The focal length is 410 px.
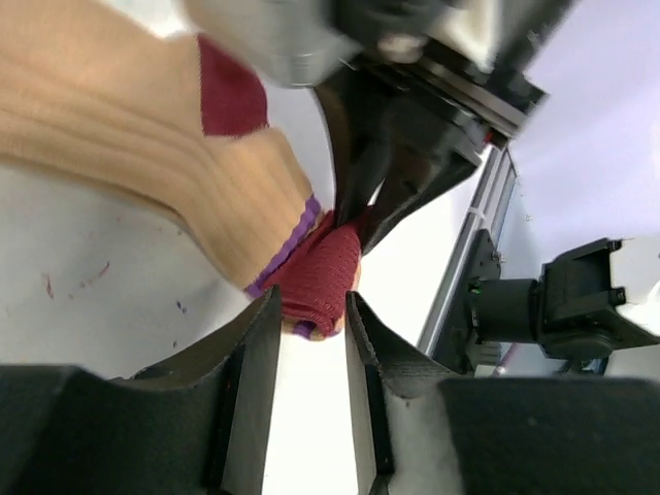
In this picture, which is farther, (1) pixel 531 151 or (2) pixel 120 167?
(1) pixel 531 151

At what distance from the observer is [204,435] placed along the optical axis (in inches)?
2.26

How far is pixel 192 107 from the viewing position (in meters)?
0.183

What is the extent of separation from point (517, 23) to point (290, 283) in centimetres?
13.8

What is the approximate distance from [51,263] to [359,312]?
112 mm

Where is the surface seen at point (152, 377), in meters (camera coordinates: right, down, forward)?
(-0.030, 0.022, 0.068)

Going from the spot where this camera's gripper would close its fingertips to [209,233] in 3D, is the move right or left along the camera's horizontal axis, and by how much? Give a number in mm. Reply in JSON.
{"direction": "left", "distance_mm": 48}

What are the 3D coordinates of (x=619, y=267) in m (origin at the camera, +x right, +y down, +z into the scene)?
(0.218, 0.013, 0.299)

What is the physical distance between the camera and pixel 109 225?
15.8 centimetres

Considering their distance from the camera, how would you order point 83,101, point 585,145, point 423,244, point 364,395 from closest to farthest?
point 364,395
point 83,101
point 423,244
point 585,145

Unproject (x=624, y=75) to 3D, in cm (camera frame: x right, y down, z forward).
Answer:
(34.6, -20.4, 46.7)

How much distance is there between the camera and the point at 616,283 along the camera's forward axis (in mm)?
295

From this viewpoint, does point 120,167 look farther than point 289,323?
No

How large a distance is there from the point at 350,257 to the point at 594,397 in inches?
6.92

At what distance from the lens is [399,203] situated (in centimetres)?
17.7

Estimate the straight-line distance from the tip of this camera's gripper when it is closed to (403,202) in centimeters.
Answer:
6.0

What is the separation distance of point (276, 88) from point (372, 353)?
0.643 feet

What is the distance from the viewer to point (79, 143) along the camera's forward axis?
0.150 metres

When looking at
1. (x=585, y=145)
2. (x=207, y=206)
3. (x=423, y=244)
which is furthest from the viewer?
(x=585, y=145)

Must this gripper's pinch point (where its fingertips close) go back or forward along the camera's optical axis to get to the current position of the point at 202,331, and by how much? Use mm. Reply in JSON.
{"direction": "forward", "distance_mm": 37}

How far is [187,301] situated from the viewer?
18.1 cm

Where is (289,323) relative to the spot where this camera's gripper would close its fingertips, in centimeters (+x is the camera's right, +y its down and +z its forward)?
(-1.3, 1.8, 4.7)

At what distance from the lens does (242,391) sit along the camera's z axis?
3.15 inches

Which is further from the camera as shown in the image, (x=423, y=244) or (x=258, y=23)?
(x=423, y=244)

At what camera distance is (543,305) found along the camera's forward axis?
0.346 meters

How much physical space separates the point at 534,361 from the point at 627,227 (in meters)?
0.238

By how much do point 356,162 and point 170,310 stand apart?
0.344ft
